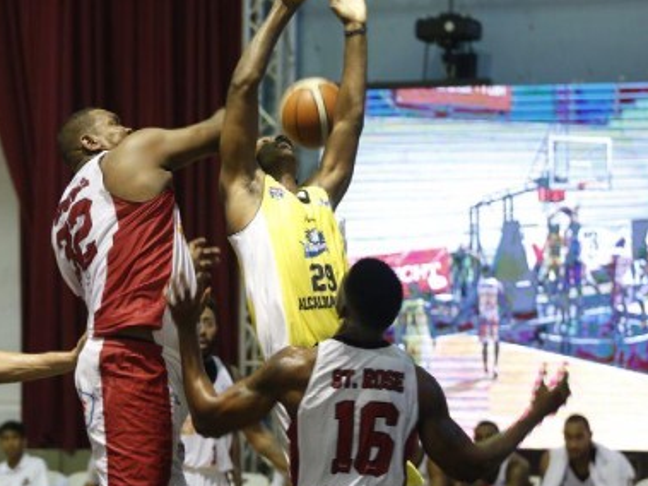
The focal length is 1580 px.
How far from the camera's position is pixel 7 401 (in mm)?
13926

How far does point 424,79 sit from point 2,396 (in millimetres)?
4669

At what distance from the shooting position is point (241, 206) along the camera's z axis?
6.04 metres

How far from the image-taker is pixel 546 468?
429 inches

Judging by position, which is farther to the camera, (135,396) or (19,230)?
(19,230)

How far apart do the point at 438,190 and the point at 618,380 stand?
1954 millimetres

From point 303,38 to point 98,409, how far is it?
26.8 ft

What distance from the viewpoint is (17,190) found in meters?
13.4

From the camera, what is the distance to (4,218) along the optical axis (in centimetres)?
1425

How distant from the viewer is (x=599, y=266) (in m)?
11.7

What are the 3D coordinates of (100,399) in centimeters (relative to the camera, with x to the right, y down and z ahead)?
(-80, 56, 560)

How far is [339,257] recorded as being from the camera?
6.24 meters

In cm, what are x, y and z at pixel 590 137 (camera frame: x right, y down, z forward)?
(200, -79, 1186)

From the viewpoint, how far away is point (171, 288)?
15.2 ft

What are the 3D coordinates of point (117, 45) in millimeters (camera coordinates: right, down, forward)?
(-1736, -1657, 13194)

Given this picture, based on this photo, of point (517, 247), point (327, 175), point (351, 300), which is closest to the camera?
point (351, 300)

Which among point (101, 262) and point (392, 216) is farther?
point (392, 216)

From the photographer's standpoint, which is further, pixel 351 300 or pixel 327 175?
pixel 327 175

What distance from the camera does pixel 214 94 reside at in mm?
12919

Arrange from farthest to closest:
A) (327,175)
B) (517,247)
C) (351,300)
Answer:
1. (517,247)
2. (327,175)
3. (351,300)

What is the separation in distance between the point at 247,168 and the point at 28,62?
25.9ft

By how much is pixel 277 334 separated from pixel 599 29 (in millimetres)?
7445

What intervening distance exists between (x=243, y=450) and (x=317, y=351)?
7662mm
